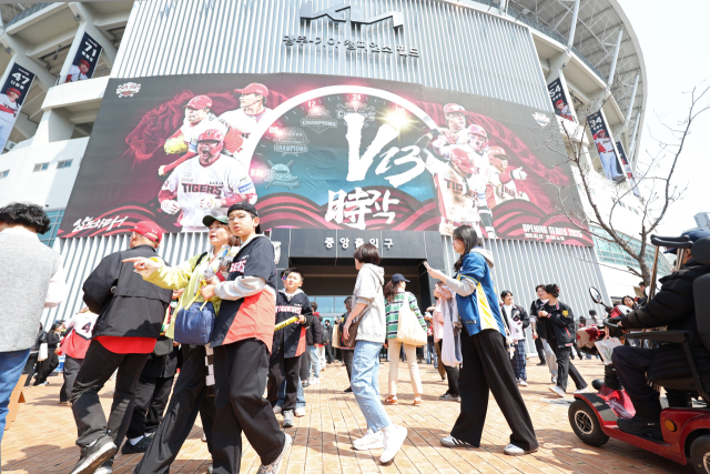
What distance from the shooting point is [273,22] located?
16.9 m

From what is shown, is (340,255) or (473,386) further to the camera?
(340,255)

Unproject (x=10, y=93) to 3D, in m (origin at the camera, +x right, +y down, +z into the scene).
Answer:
(-19.70, -8.19, 19.67)

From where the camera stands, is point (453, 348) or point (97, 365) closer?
point (97, 365)

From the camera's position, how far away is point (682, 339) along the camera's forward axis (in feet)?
7.27

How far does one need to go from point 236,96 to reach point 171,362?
13705 mm

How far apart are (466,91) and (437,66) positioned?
196 centimetres

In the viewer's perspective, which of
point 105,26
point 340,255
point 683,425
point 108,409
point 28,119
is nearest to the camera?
point 683,425

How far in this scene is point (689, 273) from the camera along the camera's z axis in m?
2.33

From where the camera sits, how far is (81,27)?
19578mm

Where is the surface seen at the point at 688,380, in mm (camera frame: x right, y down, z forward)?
(2200, 944, 2270)

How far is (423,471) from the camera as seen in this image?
8.30 feet

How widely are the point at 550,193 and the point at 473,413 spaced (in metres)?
15.3

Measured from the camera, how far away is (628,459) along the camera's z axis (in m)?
2.76

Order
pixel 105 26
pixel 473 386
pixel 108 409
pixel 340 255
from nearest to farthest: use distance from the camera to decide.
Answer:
pixel 473 386 → pixel 108 409 → pixel 340 255 → pixel 105 26

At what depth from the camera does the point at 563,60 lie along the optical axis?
22438mm

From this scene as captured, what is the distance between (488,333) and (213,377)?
7.29 feet

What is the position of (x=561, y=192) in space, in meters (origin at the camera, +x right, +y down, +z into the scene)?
(9.44, -2.02, 15.69)

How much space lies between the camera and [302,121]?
14.6 metres

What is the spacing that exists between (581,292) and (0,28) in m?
34.6

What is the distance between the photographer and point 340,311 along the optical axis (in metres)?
27.0

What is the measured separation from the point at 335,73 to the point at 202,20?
7296 millimetres

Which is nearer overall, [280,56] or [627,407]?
[627,407]
